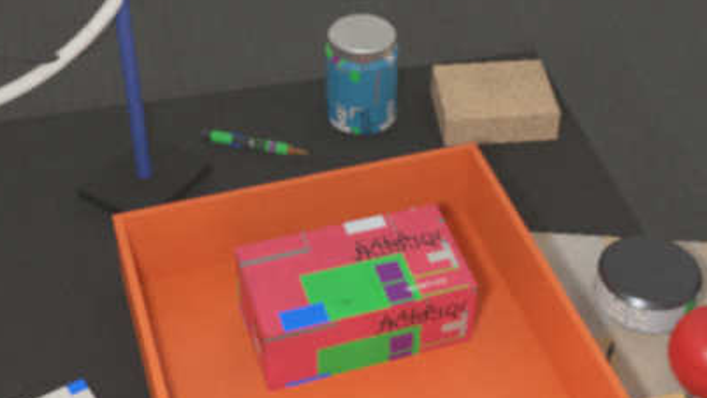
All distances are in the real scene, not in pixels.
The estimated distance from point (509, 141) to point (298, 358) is 0.35 m.
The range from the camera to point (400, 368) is 0.94 m.
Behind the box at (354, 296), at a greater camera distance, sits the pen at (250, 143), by 0.23 m.
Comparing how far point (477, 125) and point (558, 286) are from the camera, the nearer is point (558, 286).
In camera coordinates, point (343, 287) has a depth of 0.92 m.
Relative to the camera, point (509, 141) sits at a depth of 1.15 m.
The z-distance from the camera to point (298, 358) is 0.91 m.
